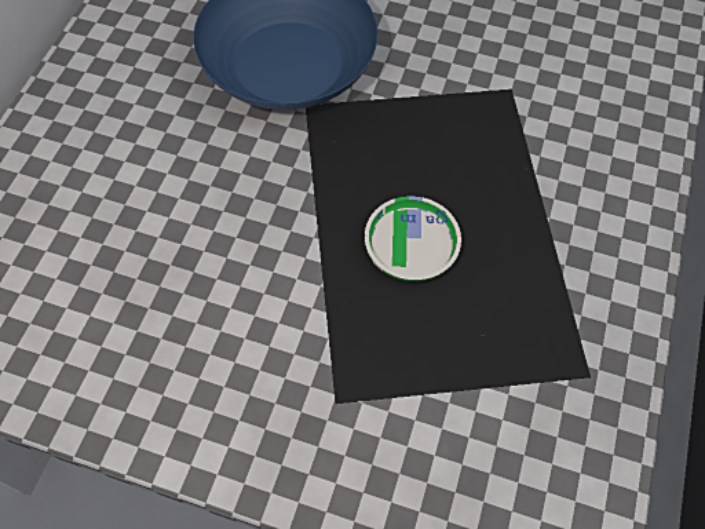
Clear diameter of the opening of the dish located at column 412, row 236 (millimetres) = 86
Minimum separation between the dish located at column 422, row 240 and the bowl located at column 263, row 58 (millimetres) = 125
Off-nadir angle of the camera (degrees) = 28
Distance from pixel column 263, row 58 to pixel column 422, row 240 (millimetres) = 288
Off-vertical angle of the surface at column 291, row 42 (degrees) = 90
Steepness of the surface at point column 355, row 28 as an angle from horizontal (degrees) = 45
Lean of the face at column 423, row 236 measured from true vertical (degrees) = 90
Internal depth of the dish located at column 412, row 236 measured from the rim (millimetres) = 11
